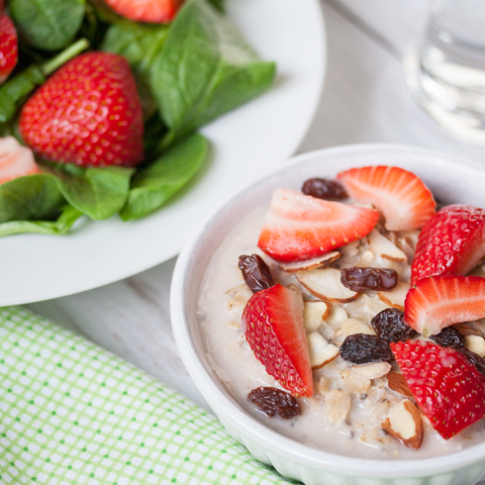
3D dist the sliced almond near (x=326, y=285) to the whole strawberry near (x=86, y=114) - 12 cm
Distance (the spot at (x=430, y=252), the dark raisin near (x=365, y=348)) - 3 cm
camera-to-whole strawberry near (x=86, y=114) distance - 35 cm
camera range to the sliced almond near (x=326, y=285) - 28 cm
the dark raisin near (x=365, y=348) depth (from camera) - 26 cm
